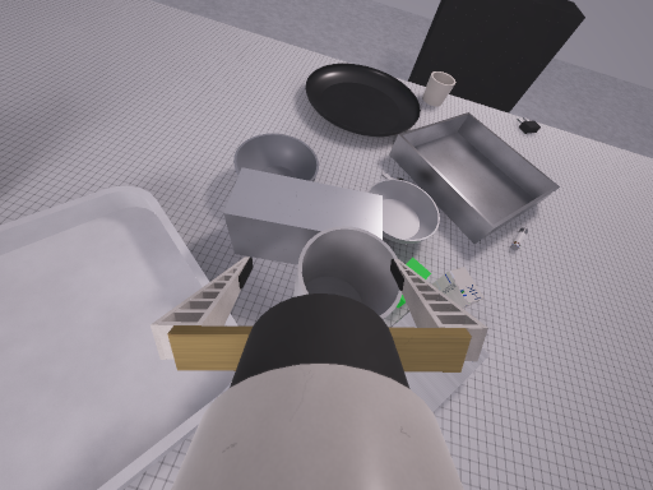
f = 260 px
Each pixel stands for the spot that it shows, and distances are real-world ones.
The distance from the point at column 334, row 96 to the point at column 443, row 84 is 8.1 inches.
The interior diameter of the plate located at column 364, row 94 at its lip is 8.2 inches.
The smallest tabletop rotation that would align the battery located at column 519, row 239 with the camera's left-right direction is 48°.
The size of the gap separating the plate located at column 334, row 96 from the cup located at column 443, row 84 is 1.6 inches.
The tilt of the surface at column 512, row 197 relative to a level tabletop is 0°.
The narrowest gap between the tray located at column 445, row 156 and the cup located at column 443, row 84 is 2.9 inches.
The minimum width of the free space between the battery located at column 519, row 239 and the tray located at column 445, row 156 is 0.6 inches.
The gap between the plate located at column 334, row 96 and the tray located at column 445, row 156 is 0.7 inches.
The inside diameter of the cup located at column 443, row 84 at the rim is 1.7 inches.
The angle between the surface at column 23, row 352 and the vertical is 90°.
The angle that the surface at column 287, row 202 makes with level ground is 0°.
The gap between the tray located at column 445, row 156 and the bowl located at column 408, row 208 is 1.3 inches.
